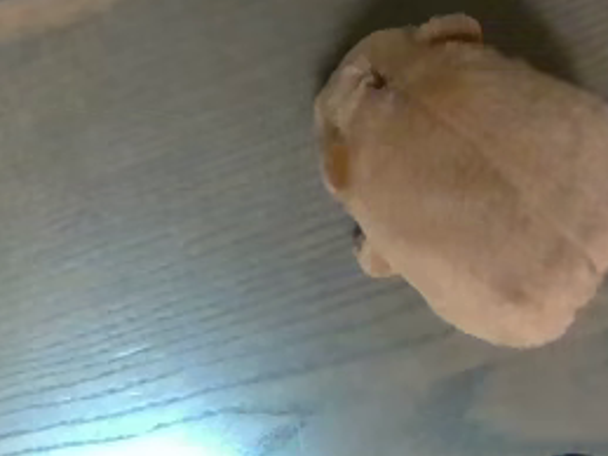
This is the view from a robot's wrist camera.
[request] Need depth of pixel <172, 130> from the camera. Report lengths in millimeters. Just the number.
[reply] 301
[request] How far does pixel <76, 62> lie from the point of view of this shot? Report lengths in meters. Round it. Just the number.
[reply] 0.29
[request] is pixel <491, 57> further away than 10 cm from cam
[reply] Yes
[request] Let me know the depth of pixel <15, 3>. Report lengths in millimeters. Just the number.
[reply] 290
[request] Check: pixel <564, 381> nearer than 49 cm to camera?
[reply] Yes
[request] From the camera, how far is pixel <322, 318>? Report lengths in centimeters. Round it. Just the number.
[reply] 31
